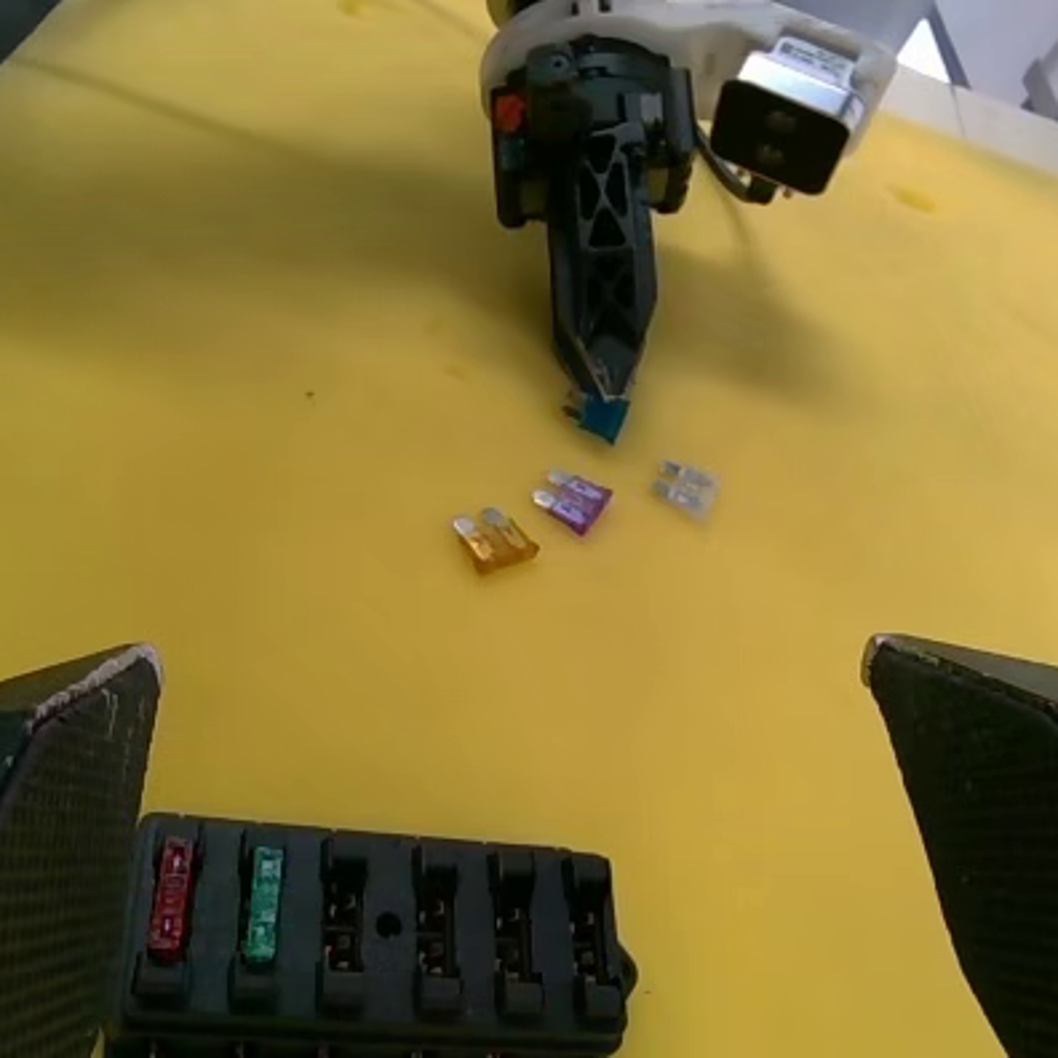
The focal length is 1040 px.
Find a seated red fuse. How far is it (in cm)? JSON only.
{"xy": [169, 920], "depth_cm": 17.1}
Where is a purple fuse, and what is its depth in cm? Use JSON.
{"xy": [573, 500], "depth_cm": 28.6}
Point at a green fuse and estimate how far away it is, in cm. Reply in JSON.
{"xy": [265, 861], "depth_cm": 18.3}
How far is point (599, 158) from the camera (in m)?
0.315
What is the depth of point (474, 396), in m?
0.302
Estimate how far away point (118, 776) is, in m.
0.092
